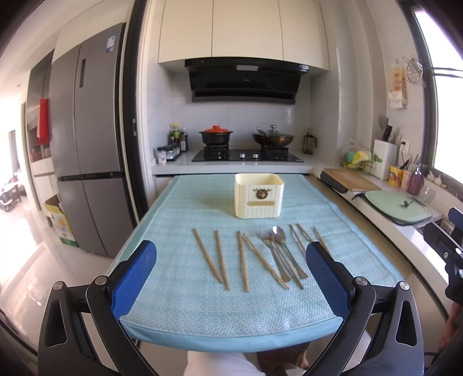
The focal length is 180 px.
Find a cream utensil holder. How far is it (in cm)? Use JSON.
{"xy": [257, 192], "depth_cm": 57.7}
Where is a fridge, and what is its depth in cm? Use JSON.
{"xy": [86, 143], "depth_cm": 89.5}
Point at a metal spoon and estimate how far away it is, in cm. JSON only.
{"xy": [280, 238], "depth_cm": 49.0}
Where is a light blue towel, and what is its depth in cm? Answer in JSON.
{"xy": [182, 308], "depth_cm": 29.2}
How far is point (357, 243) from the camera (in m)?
0.45
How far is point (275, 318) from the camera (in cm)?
26.8
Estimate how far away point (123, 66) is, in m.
0.71
